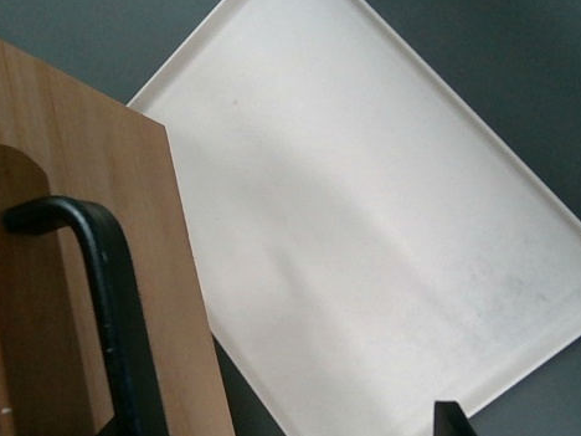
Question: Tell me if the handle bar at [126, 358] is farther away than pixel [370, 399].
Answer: No

